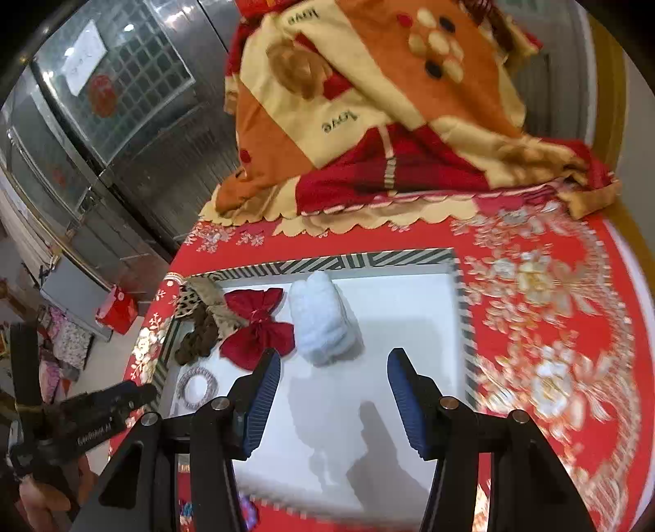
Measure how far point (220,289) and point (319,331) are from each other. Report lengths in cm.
Roughly 17.5 centimeters
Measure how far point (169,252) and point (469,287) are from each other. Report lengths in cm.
Roughly 131.0 centimeters
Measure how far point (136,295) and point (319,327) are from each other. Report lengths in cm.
Roughly 242.1 centimeters
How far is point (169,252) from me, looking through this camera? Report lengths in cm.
Roughly 109.6 centimeters
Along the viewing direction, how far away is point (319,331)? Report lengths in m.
Roughly 0.208 meters
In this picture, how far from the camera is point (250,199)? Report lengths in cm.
Roughly 41.2 centimeters
